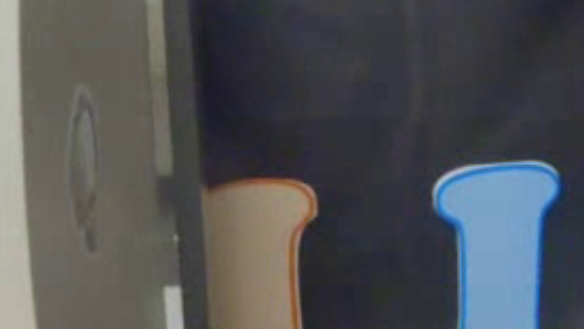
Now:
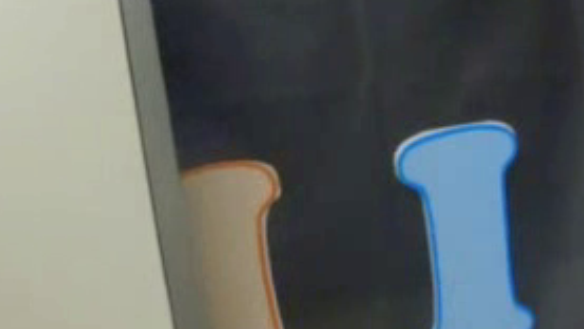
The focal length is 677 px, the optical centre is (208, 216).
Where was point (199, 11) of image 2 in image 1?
[253, 27]
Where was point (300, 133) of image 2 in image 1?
[342, 157]
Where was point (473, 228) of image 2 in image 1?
[504, 266]
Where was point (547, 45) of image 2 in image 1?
out of view
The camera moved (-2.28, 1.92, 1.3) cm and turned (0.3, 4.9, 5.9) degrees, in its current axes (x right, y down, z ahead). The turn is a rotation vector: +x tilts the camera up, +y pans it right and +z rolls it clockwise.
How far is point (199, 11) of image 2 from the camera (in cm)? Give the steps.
Match in image 1: (253, 27)
Lens distortion: too large to triangulate
Estimated depth ≈ 67.8 cm
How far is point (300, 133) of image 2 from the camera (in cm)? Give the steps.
Match in image 1: (342, 157)
Lens distortion: too large to triangulate
Estimated depth ≈ 69.3 cm
